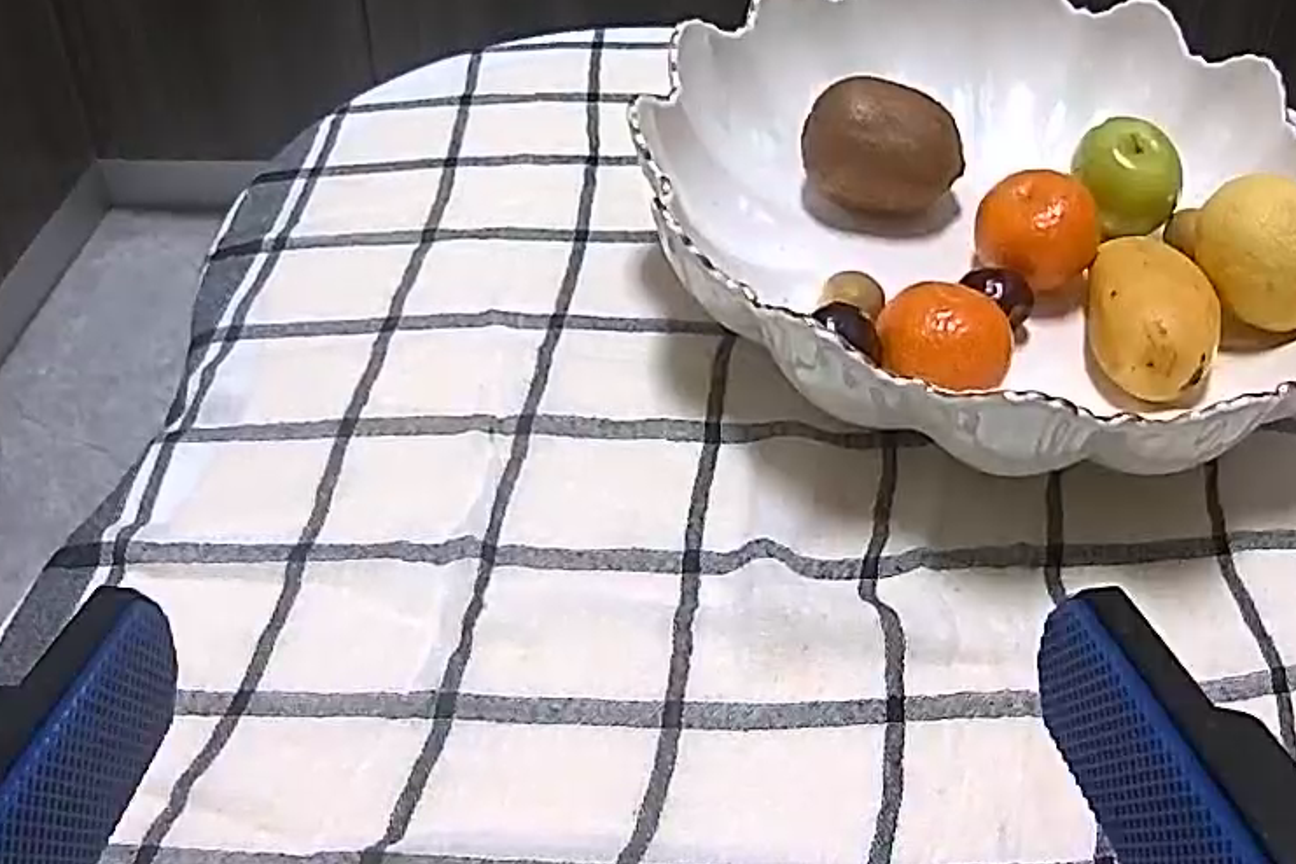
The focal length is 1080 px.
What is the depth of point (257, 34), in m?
1.089
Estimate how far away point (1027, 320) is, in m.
0.371
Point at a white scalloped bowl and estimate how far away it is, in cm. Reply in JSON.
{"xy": [987, 58], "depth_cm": 46.5}
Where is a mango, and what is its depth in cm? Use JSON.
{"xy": [1151, 319], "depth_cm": 32.3}
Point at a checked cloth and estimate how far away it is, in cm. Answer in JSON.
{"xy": [620, 679], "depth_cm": 27.7}
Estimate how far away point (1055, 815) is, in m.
0.237
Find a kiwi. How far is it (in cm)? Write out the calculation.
Pixel: (882, 149)
Edges: (802, 138), (962, 170)
Apparent size = sqrt((962 - 802)**2 + (170 - 138)**2) = 163 px
True size ~ 6.4 cm
Distance from the camera = focal length * true size / apparent size = 1080 * 6.4 / 163 = 42.4 cm
